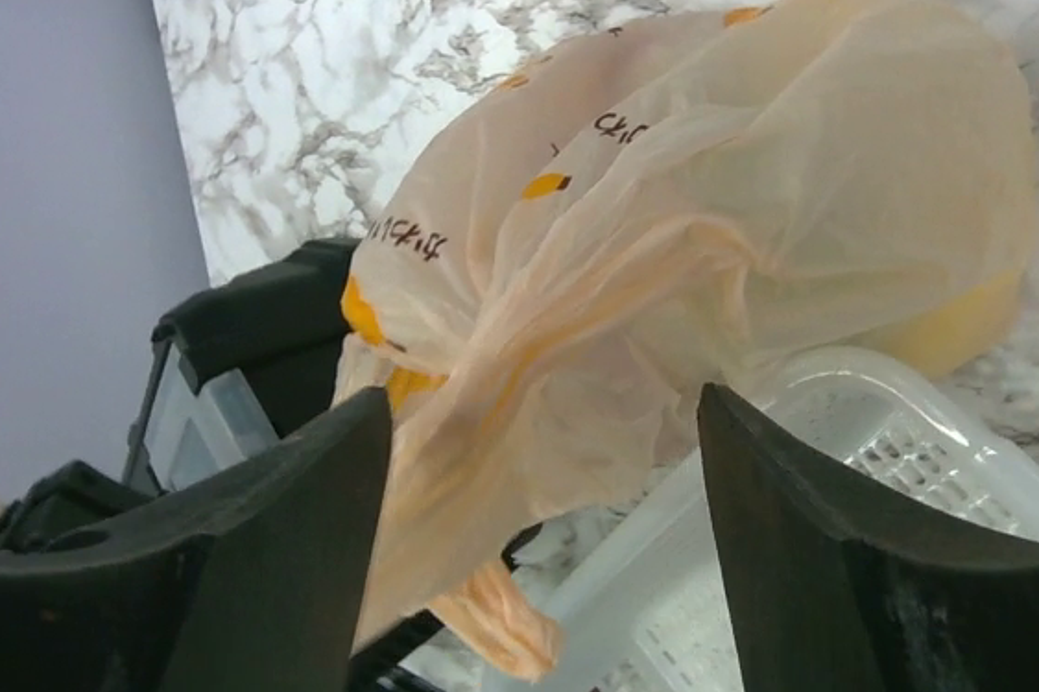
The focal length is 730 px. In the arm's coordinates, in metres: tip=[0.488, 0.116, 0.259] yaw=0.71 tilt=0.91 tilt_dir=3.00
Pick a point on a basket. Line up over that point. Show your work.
Basket: pixel (646, 672)
Going straight down, the gripper lands at: (667, 348)
Gap right in the image ≈ -0.131 m
Gap up in the image ≈ -0.289 m
Image right, in the arm's axes = (cos(yaw), sin(yaw)) = (cos(0.71), sin(0.71)) = (0.758, 0.652)
Image up, in the arm's axes = (-sin(yaw), cos(yaw)) = (-0.652, 0.758)
Move = gap right × image right + gap up × image up = -0.131 × (0.758, 0.652) + (-0.289) × (-0.652, 0.758) = (0.089, -0.304) m
New position = tip + move = (0.488, 0.116) + (0.089, -0.304) = (0.577, -0.188) m
Distance to move = √(0.089² + (-0.304)²) = 0.317 m
Lined up before the move (within 0.02 m)? 0.317 ≥ 0.02, so no
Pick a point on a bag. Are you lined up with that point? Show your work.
Bag: pixel (694, 198)
Going straight down, the gripper lands at: (667, 348)
Gap right in the image ≈ 0.004 m
Gap up in the image ≈ 0.038 m
Image right, in the arm's axes = (cos(yaw), sin(yaw)) = (cos(0.71), sin(0.71)) = (0.758, 0.652)
Image up, in the arm's axes = (-sin(yaw), cos(yaw)) = (-0.652, 0.758)
Move = gap right × image right + gap up × image up = 0.004 × (0.758, 0.652) + 0.038 × (-0.652, 0.758) = (-0.022, 0.031) m
New position = tip + move = (0.488, 0.116) + (-0.022, 0.031) = (0.466, 0.147) m
Distance to move = √((-0.022)² + 0.031²) = 0.038 m
Lined up (within 0.02 m)? 0.038 ≥ 0.02, so no
